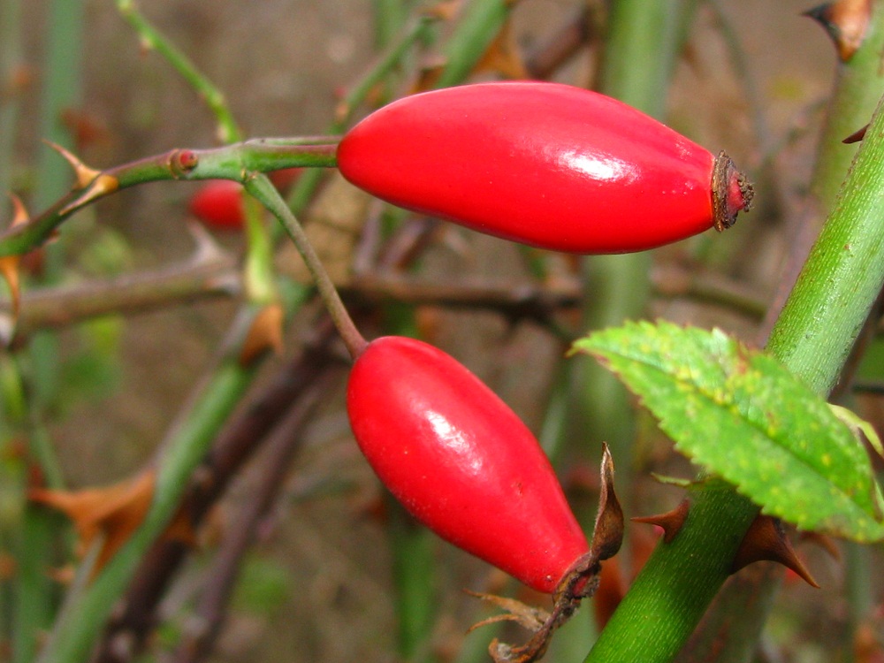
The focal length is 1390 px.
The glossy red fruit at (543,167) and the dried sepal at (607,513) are 20 mm apart.
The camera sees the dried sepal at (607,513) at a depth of 80 mm.
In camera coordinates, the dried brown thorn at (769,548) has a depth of 76 mm.
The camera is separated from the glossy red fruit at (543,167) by 81 mm.
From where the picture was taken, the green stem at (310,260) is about 89 mm away.
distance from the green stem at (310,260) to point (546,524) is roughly 22 mm
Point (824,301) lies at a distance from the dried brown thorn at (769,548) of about 14 mm.
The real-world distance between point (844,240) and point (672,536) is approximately 19 mm.
